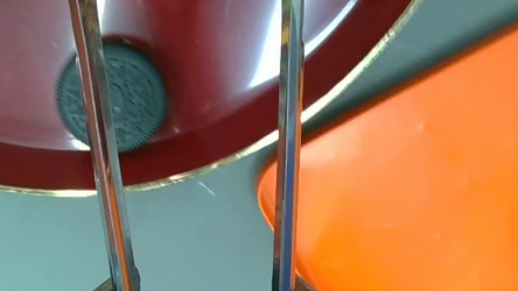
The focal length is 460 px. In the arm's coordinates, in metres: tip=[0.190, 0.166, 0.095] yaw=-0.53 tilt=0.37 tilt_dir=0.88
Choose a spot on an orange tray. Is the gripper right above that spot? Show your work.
Orange tray: pixel (443, 212)
Going straight down, the gripper lands at: (196, 169)
Error right in the picture ≈ 0.133 m
Error up in the picture ≈ -0.027 m
Picture right, in the arm's axes = (cos(yaw), sin(yaw)) = (cos(-0.53), sin(-0.53)) = (0.863, -0.506)
Picture up, in the arm's axes = (-sin(yaw), cos(yaw)) = (0.506, 0.863)
Move = error right · picture right + error up · picture up = 0.133 · (0.863, -0.506) + (-0.027) · (0.506, 0.863) = (0.101, -0.091) m
Goal = tip + move = (0.190, 0.166) + (0.101, -0.091) = (0.291, 0.075) m
Length of the move = √(0.101² + (-0.091)²) = 0.136 m
Lined up (within 0.02 m)? 0.136 ≥ 0.02, so no
